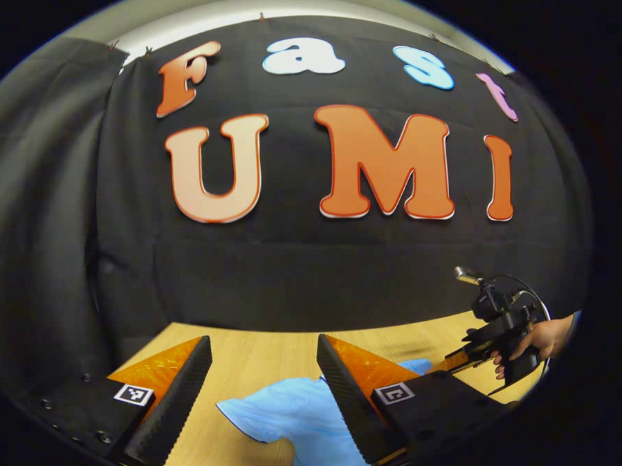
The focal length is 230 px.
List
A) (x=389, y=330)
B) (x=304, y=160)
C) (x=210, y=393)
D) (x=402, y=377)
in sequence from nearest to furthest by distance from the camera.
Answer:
(x=402, y=377) → (x=210, y=393) → (x=304, y=160) → (x=389, y=330)

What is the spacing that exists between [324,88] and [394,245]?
0.496 metres

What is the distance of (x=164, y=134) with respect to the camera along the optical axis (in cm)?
51.4

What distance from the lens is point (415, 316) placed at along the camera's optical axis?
0.616m

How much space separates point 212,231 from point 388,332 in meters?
0.615

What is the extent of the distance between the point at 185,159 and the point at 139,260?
0.408 metres

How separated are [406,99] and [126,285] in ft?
3.621

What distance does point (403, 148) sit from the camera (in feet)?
1.615

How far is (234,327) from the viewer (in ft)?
2.015

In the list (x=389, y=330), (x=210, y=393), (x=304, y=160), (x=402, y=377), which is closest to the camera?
(x=402, y=377)

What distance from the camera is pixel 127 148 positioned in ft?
1.700

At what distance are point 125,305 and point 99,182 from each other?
530 millimetres

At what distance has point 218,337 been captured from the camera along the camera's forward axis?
0.536 meters

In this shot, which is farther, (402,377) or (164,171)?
(164,171)

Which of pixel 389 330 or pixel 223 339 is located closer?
pixel 223 339

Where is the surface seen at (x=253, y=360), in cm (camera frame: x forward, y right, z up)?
(44.4, -12.3, -35.5)

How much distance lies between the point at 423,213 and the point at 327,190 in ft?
0.868

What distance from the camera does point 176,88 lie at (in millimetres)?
490

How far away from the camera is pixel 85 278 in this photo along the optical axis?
1.410 feet

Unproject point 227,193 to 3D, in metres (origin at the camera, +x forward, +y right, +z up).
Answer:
(0.530, -0.209, 0.117)

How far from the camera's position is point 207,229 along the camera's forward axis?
54.7cm

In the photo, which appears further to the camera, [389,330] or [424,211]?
[389,330]

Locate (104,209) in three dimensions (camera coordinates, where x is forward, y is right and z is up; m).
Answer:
(0.510, -0.695, 0.105)
